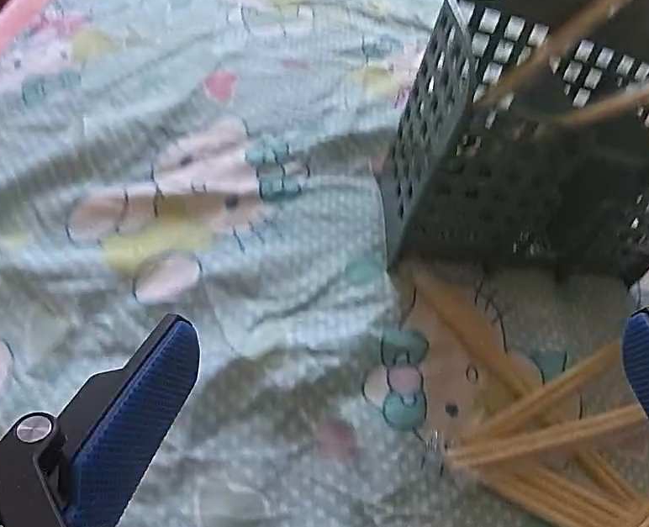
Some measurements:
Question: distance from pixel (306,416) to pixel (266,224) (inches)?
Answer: about 4.0 in

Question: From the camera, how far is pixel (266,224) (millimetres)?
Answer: about 262 mm

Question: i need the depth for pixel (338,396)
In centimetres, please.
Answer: about 21.6 cm

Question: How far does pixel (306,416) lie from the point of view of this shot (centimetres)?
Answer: about 20.8 cm

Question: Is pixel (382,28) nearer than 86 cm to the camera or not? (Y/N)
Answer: Y

